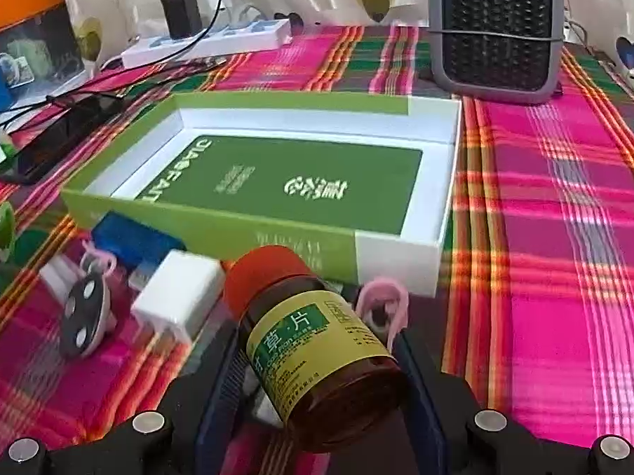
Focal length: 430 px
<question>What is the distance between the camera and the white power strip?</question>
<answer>515 mm</answer>
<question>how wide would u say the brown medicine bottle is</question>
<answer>28 mm</answer>
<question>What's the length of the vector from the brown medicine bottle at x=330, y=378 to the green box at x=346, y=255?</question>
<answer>109 mm</answer>
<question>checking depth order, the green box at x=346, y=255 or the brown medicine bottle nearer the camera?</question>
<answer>The brown medicine bottle</answer>
